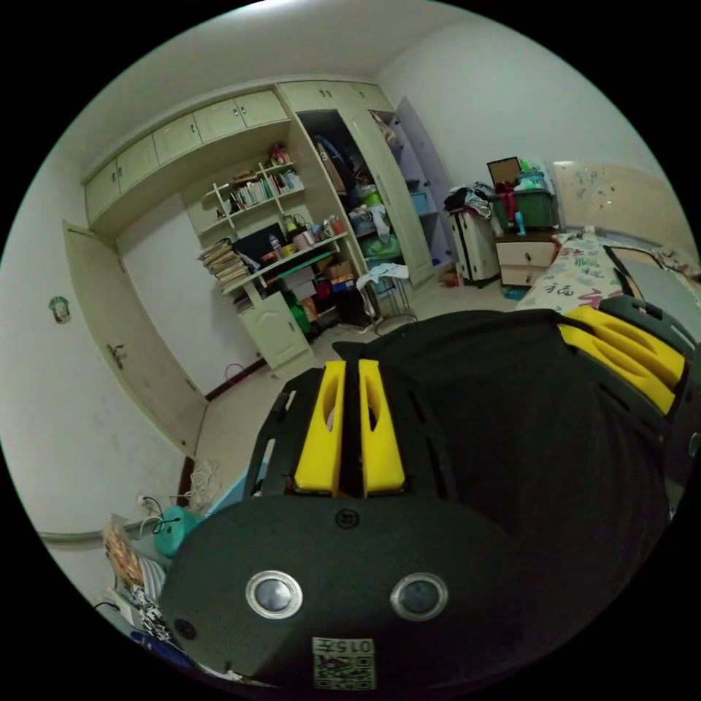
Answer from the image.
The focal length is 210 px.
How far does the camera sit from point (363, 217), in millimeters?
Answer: About 1718 millimeters
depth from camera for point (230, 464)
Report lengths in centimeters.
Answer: About 115.9 centimeters
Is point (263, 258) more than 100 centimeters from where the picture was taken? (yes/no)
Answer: Yes
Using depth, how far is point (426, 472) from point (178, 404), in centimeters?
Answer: About 225.9 centimeters
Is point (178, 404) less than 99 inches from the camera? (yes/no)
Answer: Yes
